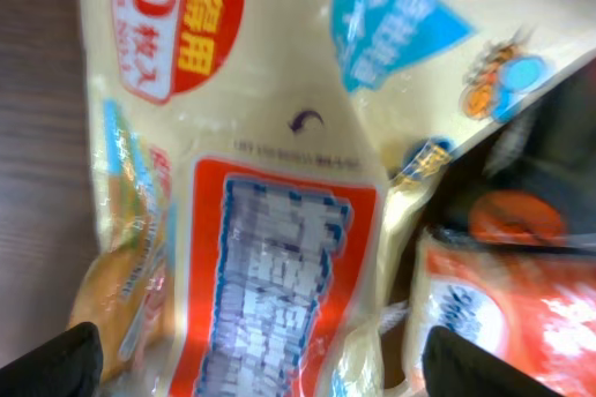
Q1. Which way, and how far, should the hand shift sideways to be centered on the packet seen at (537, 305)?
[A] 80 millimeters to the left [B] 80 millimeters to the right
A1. B

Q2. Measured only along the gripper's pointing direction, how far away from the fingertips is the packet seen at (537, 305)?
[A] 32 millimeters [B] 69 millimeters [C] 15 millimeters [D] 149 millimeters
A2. C

